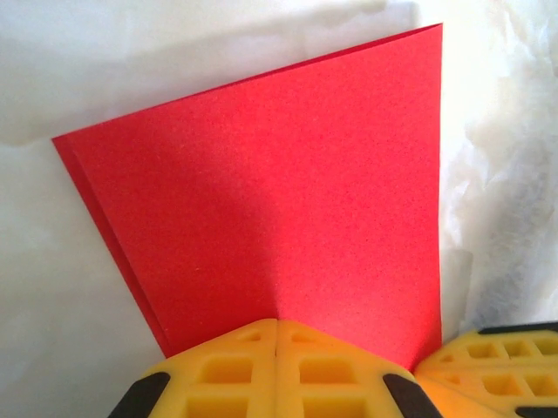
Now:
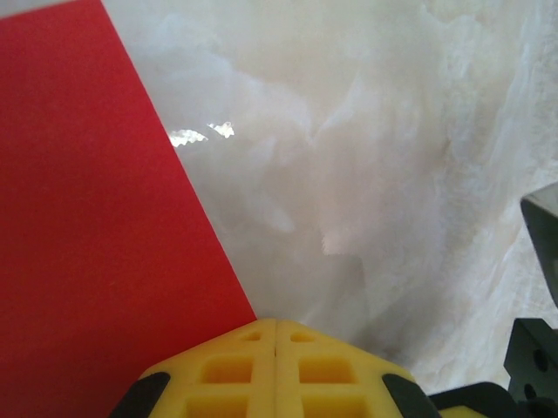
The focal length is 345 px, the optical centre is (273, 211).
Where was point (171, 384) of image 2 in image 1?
on the gripper
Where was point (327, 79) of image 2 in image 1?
[502, 151]
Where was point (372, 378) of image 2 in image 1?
on the gripper
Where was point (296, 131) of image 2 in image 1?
[480, 180]
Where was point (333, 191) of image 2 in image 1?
[485, 225]
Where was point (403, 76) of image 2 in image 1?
[539, 157]
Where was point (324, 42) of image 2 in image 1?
[507, 128]
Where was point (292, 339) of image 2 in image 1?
on the gripper
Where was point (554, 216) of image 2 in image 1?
out of view
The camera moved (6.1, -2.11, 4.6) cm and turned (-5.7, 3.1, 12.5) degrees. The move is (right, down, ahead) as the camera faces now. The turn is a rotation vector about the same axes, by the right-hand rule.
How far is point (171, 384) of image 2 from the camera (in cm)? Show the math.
In image 1: it moves with the camera, so can't triangulate
Depth ≈ 6.0 cm
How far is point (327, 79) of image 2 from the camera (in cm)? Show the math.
In image 1: (502, 151)
Lens distortion: small
Corrected for the turn = (502, 151) rotated by (5.7, -3.1, -12.5) degrees = (461, 71)
Disparity in x = 461 - 327 = 134 px
Pixels from centre = 461 - 273 = 188 px
Depth = (focal length * move right - pixels from centre * move ahead) / disparity = (345 * 6.1 - 188 * 4.6) / 134 = (2104.5 - 864.8) / 134 = 1239.7 / 134 = 9.3 cm
